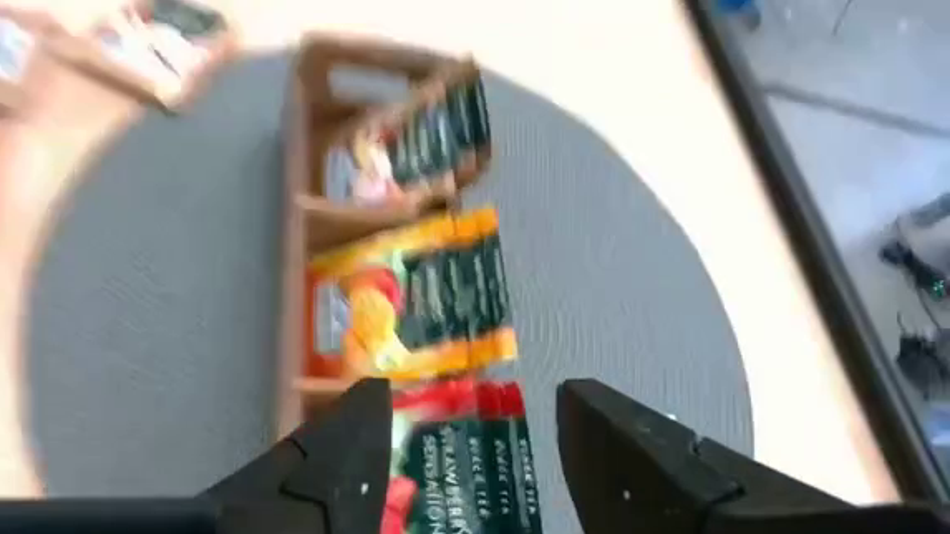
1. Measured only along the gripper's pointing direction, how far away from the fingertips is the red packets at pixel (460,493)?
The red packets at pixel (460,493) is 4.3 centimeters ahead.
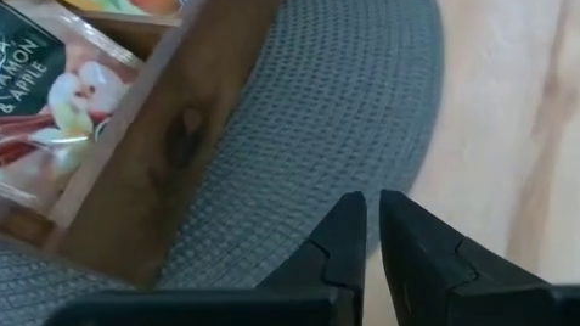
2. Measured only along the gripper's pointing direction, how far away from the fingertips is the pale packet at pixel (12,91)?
The pale packet at pixel (12,91) is 2.4 centimeters ahead.
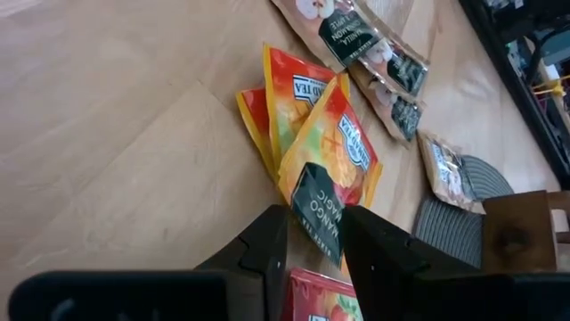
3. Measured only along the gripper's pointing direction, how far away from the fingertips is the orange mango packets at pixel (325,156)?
The orange mango packets at pixel (325,156) is 1.8 centimeters ahead.
